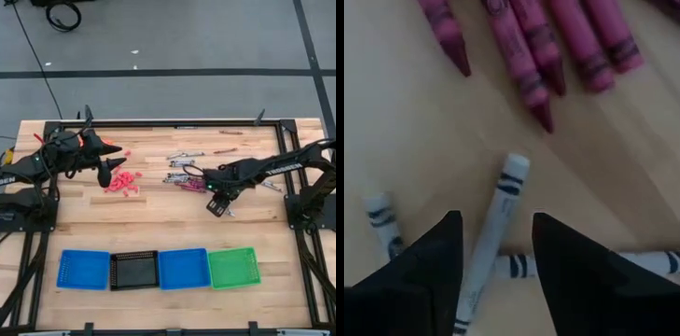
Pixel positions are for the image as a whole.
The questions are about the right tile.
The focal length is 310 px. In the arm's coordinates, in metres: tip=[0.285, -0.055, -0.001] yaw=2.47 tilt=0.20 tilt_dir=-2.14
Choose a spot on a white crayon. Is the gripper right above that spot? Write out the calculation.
White crayon: pixel (493, 224)
Spot straight below the gripper: (501, 215)
Error right in the picture ≈ -0.003 m
Error up in the picture ≈ -0.004 m
Picture right, in the arm's axes = (cos(yaw), sin(yaw)) = (cos(2.47), sin(2.47)) = (-0.783, 0.622)
Picture up, in the arm's axes = (-sin(yaw), cos(yaw)) = (-0.622, -0.783)
Move = error right × picture right + error up × picture up = -0.003 × (-0.783, 0.622) + (-0.004) × (-0.622, -0.783) = (0.005, 0.001) m
New position = tip + move = (0.285, -0.055) + (0.005, 0.001) = (0.290, -0.054) m
Length of the move = √(0.005² + 0.001²) = 0.005 m
Lined up (within 0.02 m)? 0.005 < 0.02, so yes
